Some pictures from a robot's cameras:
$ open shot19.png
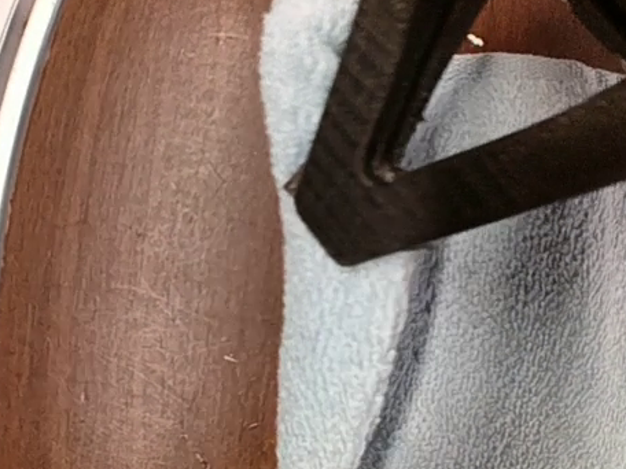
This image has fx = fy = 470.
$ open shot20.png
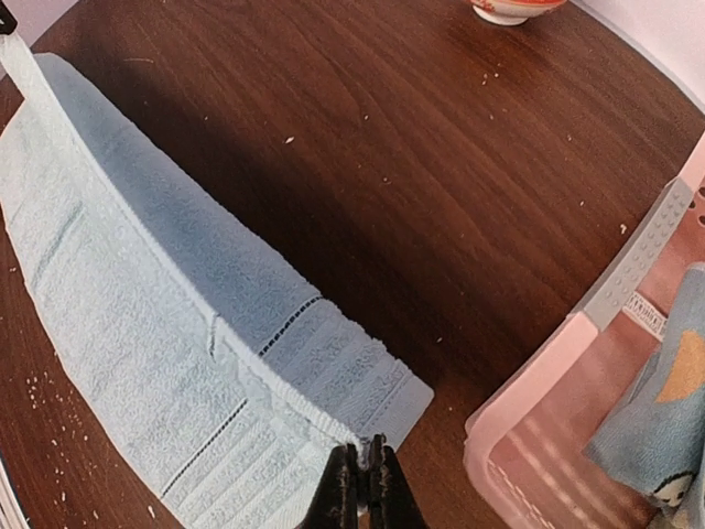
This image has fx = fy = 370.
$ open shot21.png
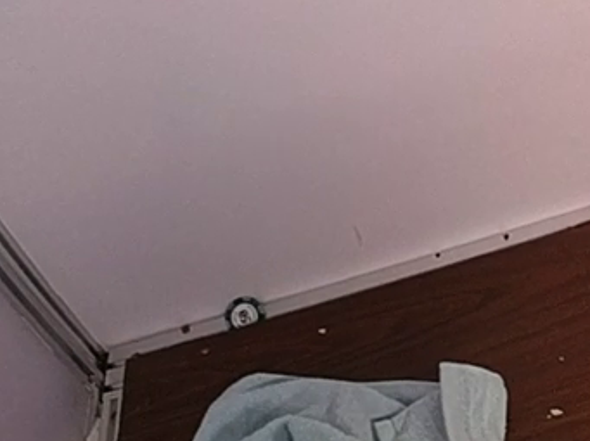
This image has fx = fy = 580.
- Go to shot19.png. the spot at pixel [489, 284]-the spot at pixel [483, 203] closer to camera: spot at pixel [483, 203]
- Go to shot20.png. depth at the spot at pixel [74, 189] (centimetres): 25.9
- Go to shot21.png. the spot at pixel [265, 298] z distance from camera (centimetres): 56.9
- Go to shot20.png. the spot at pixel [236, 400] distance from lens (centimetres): 19.6
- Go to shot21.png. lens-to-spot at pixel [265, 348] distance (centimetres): 51.1
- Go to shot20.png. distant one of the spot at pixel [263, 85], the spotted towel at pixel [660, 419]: spot at pixel [263, 85]
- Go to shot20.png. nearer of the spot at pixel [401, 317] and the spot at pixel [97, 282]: spot at pixel [401, 317]
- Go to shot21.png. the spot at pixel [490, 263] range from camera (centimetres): 50.3
